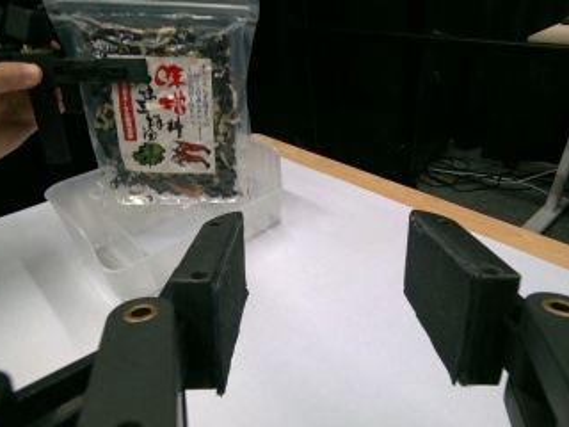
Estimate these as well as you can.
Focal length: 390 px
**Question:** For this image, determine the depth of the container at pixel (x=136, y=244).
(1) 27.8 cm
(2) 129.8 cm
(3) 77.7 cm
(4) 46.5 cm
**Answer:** 4

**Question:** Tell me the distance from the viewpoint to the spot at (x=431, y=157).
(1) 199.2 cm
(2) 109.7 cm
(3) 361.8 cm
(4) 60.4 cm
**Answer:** 1

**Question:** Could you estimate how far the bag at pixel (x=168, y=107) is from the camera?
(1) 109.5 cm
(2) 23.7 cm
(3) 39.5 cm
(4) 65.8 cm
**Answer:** 3

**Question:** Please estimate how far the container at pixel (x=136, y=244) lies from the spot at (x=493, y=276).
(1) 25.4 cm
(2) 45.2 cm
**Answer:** 2

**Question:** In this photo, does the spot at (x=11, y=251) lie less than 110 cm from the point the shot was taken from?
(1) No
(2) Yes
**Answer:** 2

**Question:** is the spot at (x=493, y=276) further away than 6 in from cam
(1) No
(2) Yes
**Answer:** 1

